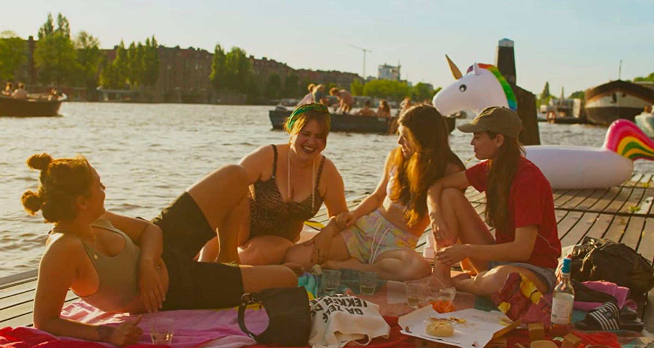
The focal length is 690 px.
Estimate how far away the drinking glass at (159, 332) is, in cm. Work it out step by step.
Opposite edges: (161, 317), (161, 345)
Real span ≈ 11.5 cm
Apparent span = 345 − 317 = 28 px
Distance from the camera = focal length × real span ÷ apparent span = 690 × 11.5 ÷ 28 = 283.4 cm
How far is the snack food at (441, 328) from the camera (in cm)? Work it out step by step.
Opposite edges: (425, 327), (454, 328)
Real span ≈ 12.3 cm
Apparent span = √((454 − 425)² + (328 − 327)²) = 29 px
Distance from the camera = focal length × real span ÷ apparent span = 690 × 12.3 ÷ 29 = 292.7 cm
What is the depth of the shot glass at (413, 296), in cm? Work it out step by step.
Opposite edges: (413, 282), (413, 309)
Real span ≈ 13.8 cm
Apparent span = 309 − 282 = 27 px
Distance from the camera = focal length × real span ÷ apparent span = 690 × 13.8 ÷ 27 = 352.7 cm
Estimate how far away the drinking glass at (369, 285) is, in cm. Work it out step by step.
Opposite edges: (368, 271), (368, 296)
Real span ≈ 13.4 cm
Apparent span = 296 − 271 = 25 px
Distance from the camera = focal length × real span ÷ apparent span = 690 × 13.4 ÷ 25 = 369.8 cm
